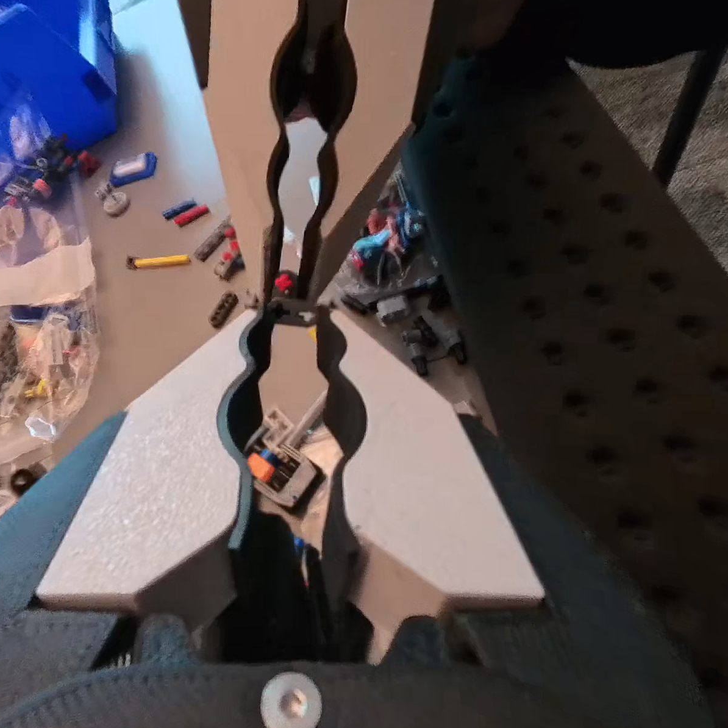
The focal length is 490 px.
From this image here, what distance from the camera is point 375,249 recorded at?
0.265 metres

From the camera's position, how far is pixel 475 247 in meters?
0.233

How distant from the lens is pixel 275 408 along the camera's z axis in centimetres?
23.6

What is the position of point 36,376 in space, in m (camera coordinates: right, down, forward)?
(-0.199, 0.008, 0.271)

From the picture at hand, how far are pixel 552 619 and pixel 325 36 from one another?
0.575ft

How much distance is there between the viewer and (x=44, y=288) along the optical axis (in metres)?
0.298

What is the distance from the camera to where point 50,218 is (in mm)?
326

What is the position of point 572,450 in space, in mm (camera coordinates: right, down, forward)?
(71, 31, 185)

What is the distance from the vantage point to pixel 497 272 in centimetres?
22.4

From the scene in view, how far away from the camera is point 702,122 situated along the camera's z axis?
1156mm

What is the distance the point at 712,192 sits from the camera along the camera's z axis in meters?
1.076

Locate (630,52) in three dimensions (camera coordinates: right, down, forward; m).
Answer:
(0.139, -0.167, 0.287)

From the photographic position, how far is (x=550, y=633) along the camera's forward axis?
6.3 centimetres
